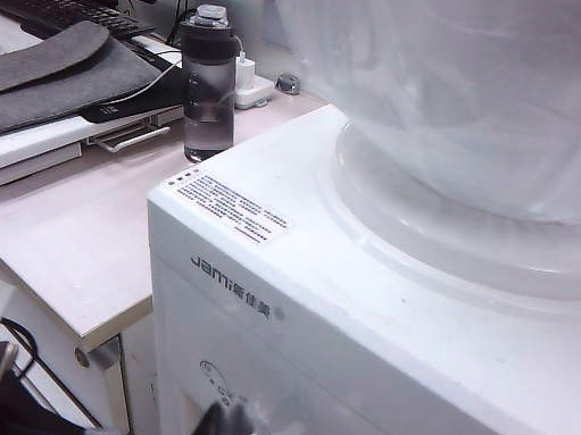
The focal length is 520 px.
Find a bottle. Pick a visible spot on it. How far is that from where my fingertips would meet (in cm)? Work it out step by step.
Where the fingertips would meet: at (221, 415), depth ~ 9.6 cm
Bottle: at (208, 84), depth ~ 66.3 cm
Ahead = object depth - fingertip depth = 66.3 - 9.6 = 56.7 cm
Right of the fingertips ~ -7.0 cm
Down from the fingertips ~ -20.3 cm
Straight-line distance = sqrt(ahead**2 + right**2 + down**2) = sqrt(56.7**2 + (-7.0)**2 + (-20.3)**2) = 60.6 cm
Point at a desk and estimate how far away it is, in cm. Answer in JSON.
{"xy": [49, 228], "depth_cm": 58.8}
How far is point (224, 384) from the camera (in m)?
0.318
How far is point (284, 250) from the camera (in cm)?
26.5
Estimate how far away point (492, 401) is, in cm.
20.1
